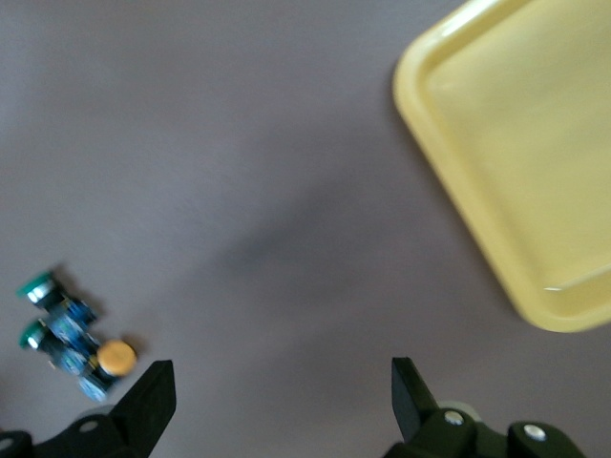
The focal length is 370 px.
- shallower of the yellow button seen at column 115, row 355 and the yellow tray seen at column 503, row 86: The yellow tray
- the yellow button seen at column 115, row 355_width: 4.3 cm
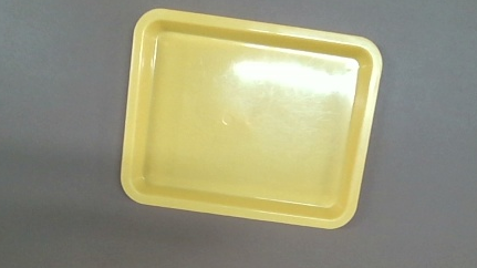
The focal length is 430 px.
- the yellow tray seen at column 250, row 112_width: 32.9 cm
